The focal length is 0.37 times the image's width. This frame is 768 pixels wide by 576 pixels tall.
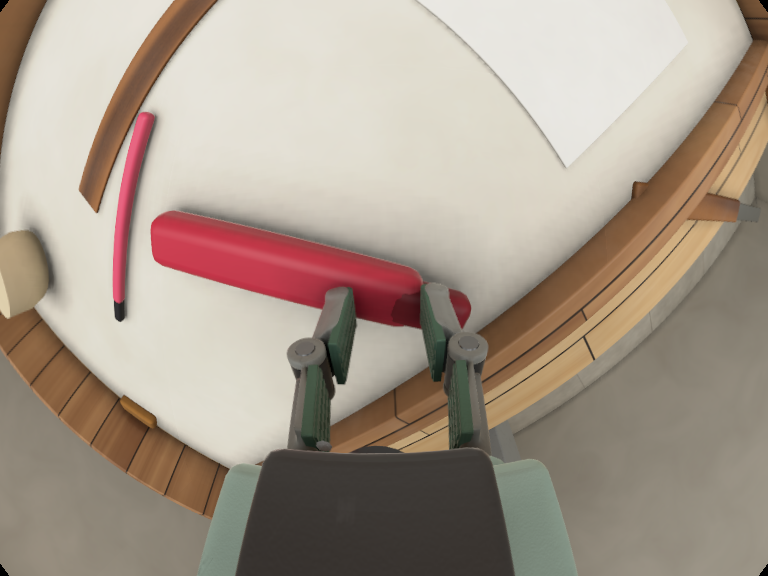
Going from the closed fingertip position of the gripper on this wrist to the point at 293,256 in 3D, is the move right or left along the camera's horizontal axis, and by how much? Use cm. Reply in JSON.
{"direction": "left", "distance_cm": 4.7}

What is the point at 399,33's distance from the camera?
0.336 feet

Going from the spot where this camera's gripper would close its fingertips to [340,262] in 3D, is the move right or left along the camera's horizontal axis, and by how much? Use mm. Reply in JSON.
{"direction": "left", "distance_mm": 24}

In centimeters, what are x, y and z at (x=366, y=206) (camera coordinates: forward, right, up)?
(15.0, -0.9, 4.4)

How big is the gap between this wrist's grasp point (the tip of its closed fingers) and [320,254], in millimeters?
48

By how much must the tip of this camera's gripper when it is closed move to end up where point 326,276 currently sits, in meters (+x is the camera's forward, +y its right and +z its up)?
(0.005, -0.031, 0.022)

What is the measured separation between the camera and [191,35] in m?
0.09

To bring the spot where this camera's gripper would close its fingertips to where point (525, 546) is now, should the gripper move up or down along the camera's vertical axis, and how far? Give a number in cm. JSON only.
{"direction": "down", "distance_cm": 2.9}

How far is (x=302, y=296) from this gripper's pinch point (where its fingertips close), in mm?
47

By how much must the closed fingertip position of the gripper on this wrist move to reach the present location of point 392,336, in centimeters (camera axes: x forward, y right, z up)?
(5.9, 0.4, -1.7)

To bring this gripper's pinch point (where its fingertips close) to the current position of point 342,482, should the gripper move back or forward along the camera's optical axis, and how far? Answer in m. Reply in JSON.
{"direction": "back", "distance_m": 0.107}

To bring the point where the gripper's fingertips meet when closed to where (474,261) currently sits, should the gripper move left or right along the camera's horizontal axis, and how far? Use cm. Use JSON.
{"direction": "right", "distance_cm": 5.3}

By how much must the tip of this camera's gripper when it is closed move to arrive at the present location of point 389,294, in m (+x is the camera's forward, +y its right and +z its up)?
(0.010, 0.001, 0.013)

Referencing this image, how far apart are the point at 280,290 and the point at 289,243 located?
25 mm

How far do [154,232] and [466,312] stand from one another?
0.18m

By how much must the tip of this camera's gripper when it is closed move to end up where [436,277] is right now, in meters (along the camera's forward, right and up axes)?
(0.036, 0.030, 0.023)

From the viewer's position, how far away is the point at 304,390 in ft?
0.28

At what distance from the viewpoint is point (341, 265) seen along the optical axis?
5.57 inches

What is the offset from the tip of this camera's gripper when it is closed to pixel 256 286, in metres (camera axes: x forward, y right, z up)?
(0.007, -0.070, 0.017)

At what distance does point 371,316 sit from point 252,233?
0.08 metres
